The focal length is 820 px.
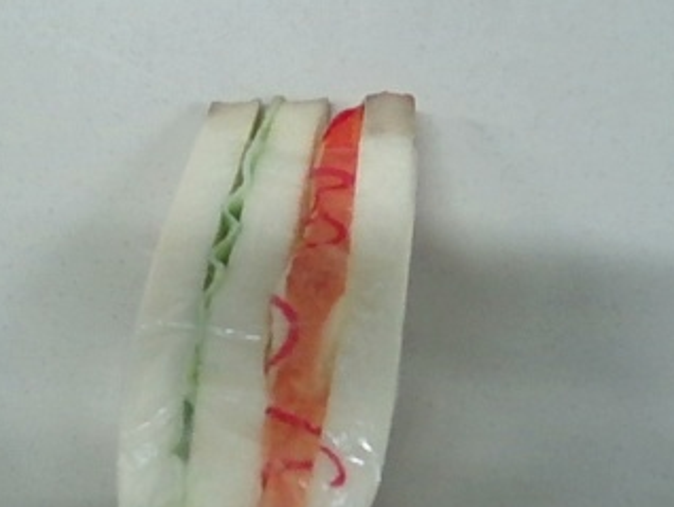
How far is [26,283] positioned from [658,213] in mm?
156

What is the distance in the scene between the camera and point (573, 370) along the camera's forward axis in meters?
0.21

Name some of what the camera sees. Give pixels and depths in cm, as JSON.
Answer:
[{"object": "wrapped sandwich", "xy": [265, 410], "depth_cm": 13.2}]

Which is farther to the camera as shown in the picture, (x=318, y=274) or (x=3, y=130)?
(x=3, y=130)

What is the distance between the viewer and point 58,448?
21.1 centimetres

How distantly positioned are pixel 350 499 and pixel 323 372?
2.2cm

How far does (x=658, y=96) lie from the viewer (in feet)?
0.65

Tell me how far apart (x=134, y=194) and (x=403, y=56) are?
0.07m

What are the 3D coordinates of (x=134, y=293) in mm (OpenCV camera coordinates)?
(-51, 10, 204)

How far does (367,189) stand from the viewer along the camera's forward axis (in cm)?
16.5

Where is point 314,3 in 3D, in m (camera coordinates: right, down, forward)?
(-0.005, -0.056, 0.193)

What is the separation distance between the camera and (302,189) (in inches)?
6.45

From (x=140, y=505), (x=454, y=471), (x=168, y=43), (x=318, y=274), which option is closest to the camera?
(x=140, y=505)

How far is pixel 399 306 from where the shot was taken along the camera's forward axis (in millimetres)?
146

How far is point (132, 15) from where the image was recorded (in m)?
0.19

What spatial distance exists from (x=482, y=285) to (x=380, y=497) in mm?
63

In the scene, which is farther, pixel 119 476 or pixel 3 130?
pixel 3 130

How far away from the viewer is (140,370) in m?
0.14
